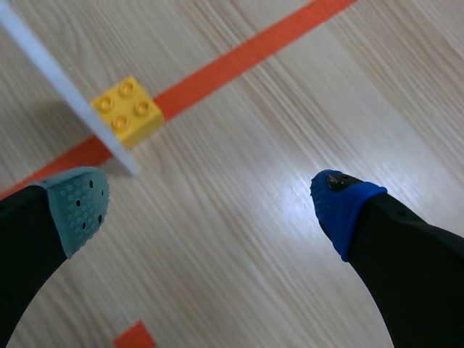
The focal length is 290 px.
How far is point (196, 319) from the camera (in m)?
0.176
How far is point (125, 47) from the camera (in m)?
0.205
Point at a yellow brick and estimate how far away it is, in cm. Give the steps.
Pixel: (127, 110)
Opposite edges: (110, 88), (147, 135)
Size in pixels = sqrt((147 - 110)**2 + (135 - 88)**2) = 60 px
Real size ~ 3.6 cm
Distance from the camera = focal length * real size / size in pixels = 290 * 3.6 / 60 = 17.4 cm
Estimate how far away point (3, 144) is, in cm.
18.5
